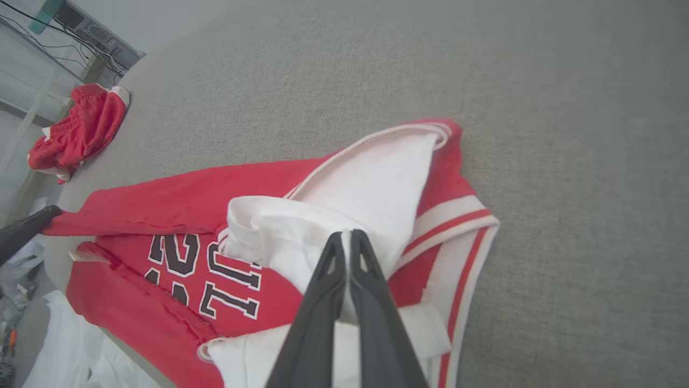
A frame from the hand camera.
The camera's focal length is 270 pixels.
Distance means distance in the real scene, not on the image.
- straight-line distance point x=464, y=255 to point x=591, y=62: 12 centimetres
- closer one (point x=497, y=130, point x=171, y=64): point x=497, y=130
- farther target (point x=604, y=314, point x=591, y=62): point x=591, y=62
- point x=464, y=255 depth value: 13 centimetres
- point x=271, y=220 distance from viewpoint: 13 centimetres
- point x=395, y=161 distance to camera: 12 centimetres
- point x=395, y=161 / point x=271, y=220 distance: 7 centimetres
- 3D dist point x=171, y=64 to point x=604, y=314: 54 centimetres
